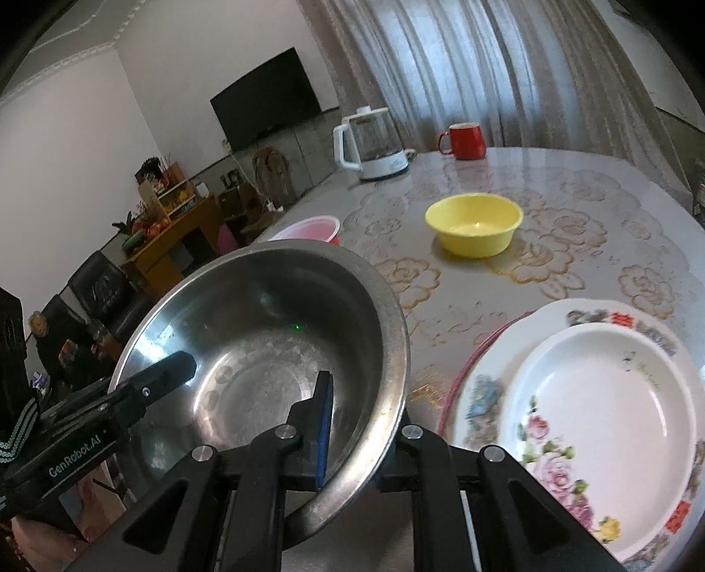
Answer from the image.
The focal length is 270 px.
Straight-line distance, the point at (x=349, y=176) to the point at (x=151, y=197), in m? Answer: The distance is about 2.69 metres.
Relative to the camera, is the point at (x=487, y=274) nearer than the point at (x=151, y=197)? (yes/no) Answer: yes
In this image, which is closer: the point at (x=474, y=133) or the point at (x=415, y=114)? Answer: Should be the point at (x=474, y=133).
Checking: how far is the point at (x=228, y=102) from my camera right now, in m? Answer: Roughly 1.69 metres.
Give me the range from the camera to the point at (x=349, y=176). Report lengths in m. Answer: That's 0.71 metres.
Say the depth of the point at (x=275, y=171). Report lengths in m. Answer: Around 2.07 metres.
